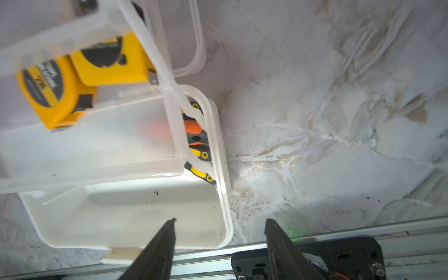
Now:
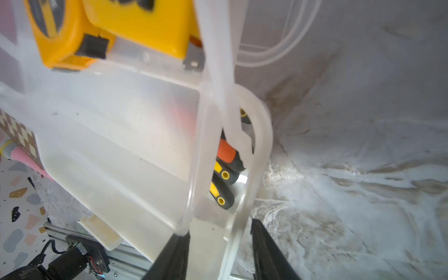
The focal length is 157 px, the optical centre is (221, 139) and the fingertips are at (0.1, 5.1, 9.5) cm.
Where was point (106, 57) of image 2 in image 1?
[93, 106]
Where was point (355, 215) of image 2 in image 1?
[257, 182]
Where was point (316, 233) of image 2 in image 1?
[240, 199]
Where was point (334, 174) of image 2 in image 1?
[242, 159]
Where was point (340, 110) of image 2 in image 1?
[238, 122]
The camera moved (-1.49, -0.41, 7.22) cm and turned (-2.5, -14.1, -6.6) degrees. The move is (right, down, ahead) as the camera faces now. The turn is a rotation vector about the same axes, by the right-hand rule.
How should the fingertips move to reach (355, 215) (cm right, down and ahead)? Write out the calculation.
In image 1: (257, 182)
Lens distortion: small
Without the rotation = (257, 182) rotated by (2.5, 14.1, 6.6) degrees = (295, 185)
Disparity in x = 295 - 355 = -60 px
Pixels from centre = 295 - 221 = 74 px
Depth = (focal length * move right - pixels from centre * move ahead) / disparity = (157 * (-1.49) - 74 * 7.22) / (-60) = (-233.93 - 534.28) / (-60) = -768.21 / (-60) = 12.8 cm
Right of the camera ~ 11.0 cm
Down from the camera ~ 5.8 cm
From the fingertips = (right, down, depth) - fingertips = (11.0, 5.8, 12.8) - (0.1, 5.1, 9.5) = (10.9, 0.7, 3.3) cm
Would closing now pinch that exact spot? no
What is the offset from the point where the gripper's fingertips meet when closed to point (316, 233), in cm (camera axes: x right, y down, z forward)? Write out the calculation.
In image 1: (240, 199)
Lens distortion: small
Without the rotation = (240, 199) rotated by (2.5, 14.1, 6.6) degrees = (273, 199)
Disparity in x = 273 - 316 = -43 px
Pixels from centre = 273 - 221 = 52 px
Depth = (focal length * move right - pixels from centre * move ahead) / disparity = (157 * (-1.49) - 52 * 7.22) / (-43) = (-233.93 - 375.44) / (-43) = -609.37 / (-43) = 14.2 cm
Right of the camera ~ 8.7 cm
Down from the camera ~ 7.9 cm
From the fingertips = (right, down, depth) - fingertips = (8.7, 7.9, 14.2) - (0.1, 5.1, 9.5) = (8.6, 2.8, 4.7) cm
Would closing now pinch that exact spot? no
